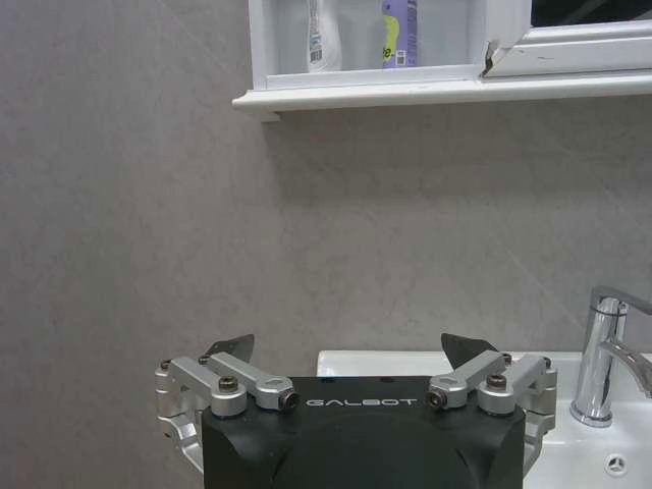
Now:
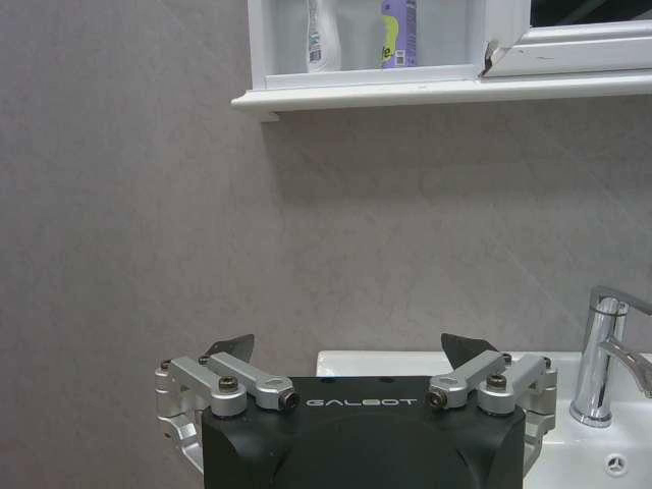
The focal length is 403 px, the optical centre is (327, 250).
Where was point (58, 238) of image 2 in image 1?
[58, 238]
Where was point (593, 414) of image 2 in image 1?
[594, 414]
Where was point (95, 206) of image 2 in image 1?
[95, 206]
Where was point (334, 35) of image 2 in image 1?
[335, 35]
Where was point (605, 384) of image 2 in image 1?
[606, 384]
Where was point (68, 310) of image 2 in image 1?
[68, 310]
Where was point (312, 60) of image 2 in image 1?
[312, 60]
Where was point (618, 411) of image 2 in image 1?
[619, 411]
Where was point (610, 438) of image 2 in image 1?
[611, 438]
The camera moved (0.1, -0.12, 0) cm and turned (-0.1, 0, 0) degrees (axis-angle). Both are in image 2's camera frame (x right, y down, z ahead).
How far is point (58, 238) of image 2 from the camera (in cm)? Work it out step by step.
Same point in image 1: (58, 238)
Lens distortion: small
Corrected for the turn = (58, 238) rotated by (0.1, 0, 0) degrees = (58, 237)
Disparity in y = 237 - 238 = -1 px, too small to triangulate
Depth by eye ≈ 67.9 cm
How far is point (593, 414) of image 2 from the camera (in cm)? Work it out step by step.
Same point in image 1: (594, 414)
Lens distortion: small
Corrected for the turn = (594, 414) rotated by (0.1, 0, 0) degrees = (594, 413)
Disparity in x = 594 - 593 = 1 px, too small to triangulate
Depth by eye ≈ 55.1 cm
